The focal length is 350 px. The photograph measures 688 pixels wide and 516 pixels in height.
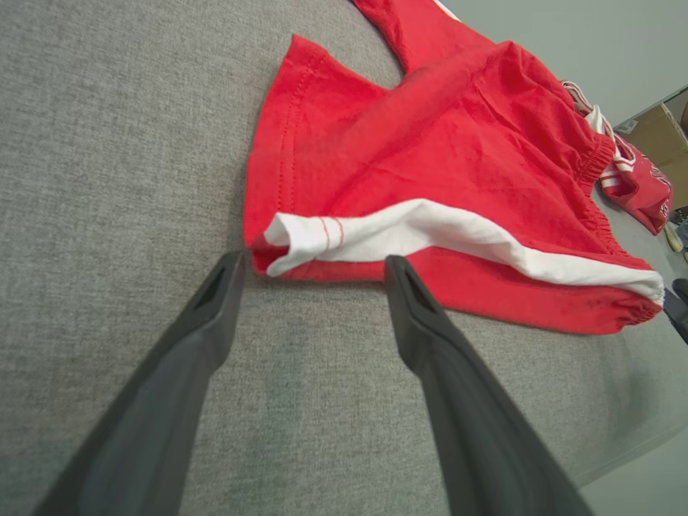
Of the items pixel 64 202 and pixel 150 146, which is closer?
pixel 64 202

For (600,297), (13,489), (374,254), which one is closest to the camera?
(13,489)

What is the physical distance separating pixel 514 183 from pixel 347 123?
0.13 meters

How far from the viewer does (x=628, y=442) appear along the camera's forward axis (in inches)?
10.66

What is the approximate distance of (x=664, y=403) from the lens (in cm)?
33.1

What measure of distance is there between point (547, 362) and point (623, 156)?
31.3 centimetres

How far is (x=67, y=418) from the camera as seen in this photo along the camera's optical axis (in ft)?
0.27

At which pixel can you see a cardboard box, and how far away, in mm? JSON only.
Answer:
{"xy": [676, 147], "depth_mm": 943}

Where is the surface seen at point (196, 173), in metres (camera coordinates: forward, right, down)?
(0.121, -0.053, -0.031)

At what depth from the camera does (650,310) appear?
0.26 metres

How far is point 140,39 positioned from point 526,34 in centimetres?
89.5

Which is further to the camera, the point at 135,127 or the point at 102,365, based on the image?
the point at 135,127

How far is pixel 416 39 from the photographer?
0.24 meters

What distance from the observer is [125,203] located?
0.10 meters

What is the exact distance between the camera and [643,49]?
81.9 centimetres

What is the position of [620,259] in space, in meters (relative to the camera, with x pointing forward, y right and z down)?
(0.264, 0.195, 0.001)

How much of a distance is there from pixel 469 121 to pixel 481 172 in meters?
0.04

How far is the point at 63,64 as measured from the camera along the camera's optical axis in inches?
4.06
